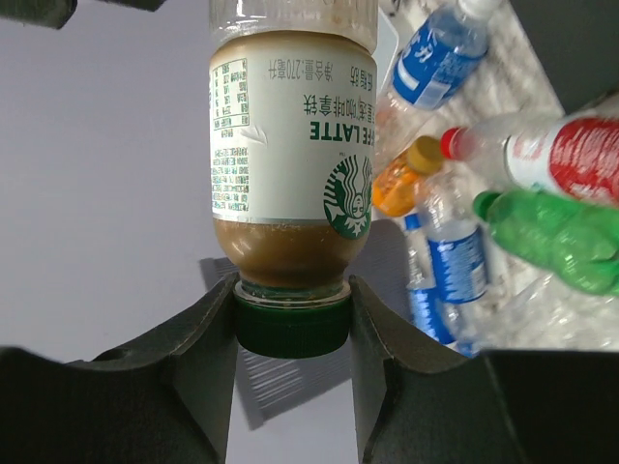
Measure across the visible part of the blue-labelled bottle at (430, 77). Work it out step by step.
Actual size ≈ 6.3 cm
Endpoints: (401, 54), (452, 95)
Apparent size = sqrt((452 - 401)^2 + (95 - 54)^2) = 65 px
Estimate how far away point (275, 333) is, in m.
0.112
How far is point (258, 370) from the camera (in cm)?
43.7
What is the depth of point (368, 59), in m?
0.109
